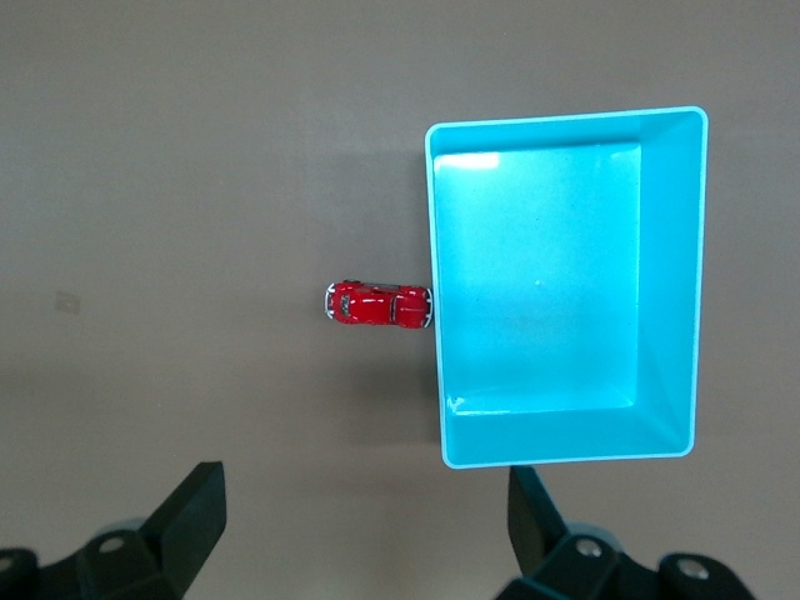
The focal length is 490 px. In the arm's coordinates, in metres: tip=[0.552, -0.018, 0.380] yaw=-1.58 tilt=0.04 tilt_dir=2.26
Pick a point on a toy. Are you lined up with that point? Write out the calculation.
Toy: at (376, 304)
Going straight down, the gripper lands at: (399, 312)
Offset right in the picture ≈ -0.023 m
Offset up in the picture ≈ 0.009 m
Picture right, in the arm's axes = (cos(yaw), sin(yaw)) = (cos(-1.58), sin(-1.58)) = (-0.009, -1.000)
Picture up, in the arm's axes = (-sin(yaw), cos(yaw)) = (1.000, -0.009)
Move = offset right × picture right + offset up × picture up = -0.023 × (-0.009, -1.000) + 0.009 × (1.000, -0.009) = (0.009, 0.023) m
New position = tip + move = (0.552, -0.018) + (0.009, 0.023) = (0.561, 0.005) m
Length of the move = √(0.009² + 0.023²) = 0.025 m
Lined up (within 0.02 m)? 0.025 ≥ 0.02, so no
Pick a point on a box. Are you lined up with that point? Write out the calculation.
Box: at (669, 288)
Going straight down, the gripper lands at: (399, 312)
Offset right in the picture ≈ 0.267 m
Offset up in the picture ≈ 0.026 m
Picture right, in the arm's axes = (cos(yaw), sin(yaw)) = (cos(-1.58), sin(-1.58)) = (-0.009, -1.000)
Picture up, in the arm's axes = (-sin(yaw), cos(yaw)) = (1.000, -0.009)
Move = offset right × picture right + offset up × picture up = 0.267 × (-0.009, -1.000) + 0.026 × (1.000, -0.009) = (0.024, -0.267) m
New position = tip + move = (0.552, -0.018) + (0.024, -0.267) = (0.576, -0.285) m
Length of the move = √(0.024² + (-0.267)²) = 0.268 m
Lined up (within 0.02 m)? 0.268 ≥ 0.02, so no
